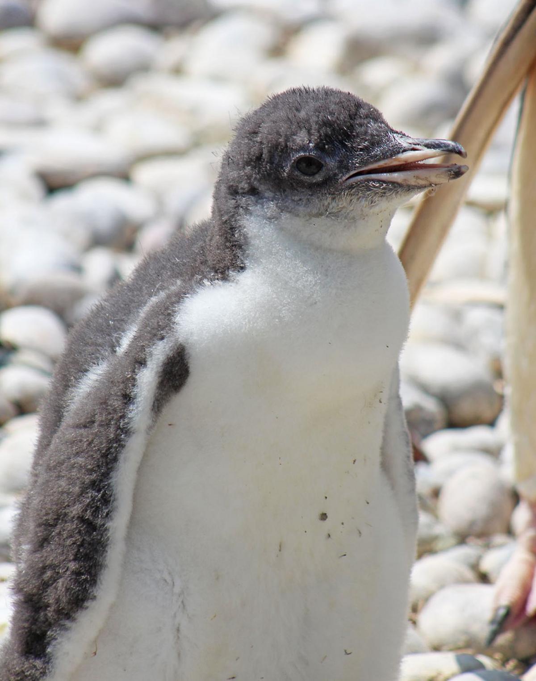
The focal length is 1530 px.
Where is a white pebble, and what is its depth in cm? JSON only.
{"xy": [120, 52], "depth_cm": 96.0}
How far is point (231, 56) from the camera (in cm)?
97.3
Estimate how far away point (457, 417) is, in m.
0.57
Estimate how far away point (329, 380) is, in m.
0.36
